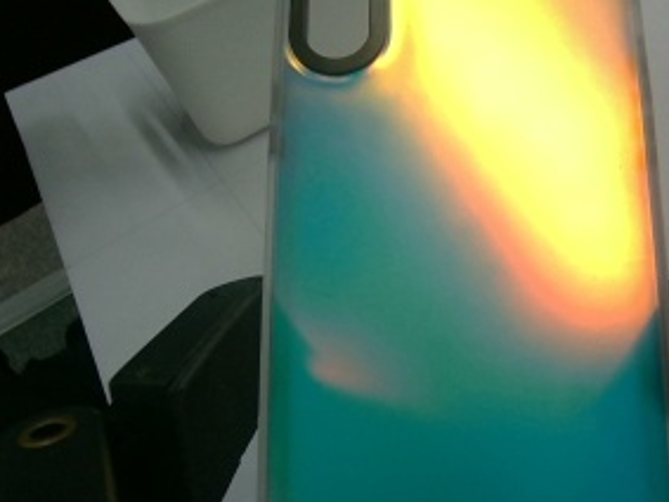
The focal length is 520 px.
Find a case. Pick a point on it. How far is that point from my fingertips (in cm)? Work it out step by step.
Where the fingertips would meet: at (455, 313), depth ~ 11.2 cm
Case: at (471, 354), depth ~ 8.3 cm
Forward = object depth - fingertip depth = 8.3 - 11.2 = -2.9 cm
Right of the fingertips ~ 0.0 cm
Down from the fingertips ~ 0.5 cm
Straight-line distance = sqrt(forward**2 + right**2 + down**2) = sqrt((-2.9)**2 + 0.0**2 + 0.5**2) = 2.9 cm
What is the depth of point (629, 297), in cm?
8.5
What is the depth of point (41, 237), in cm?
159.6
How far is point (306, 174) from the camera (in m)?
0.09
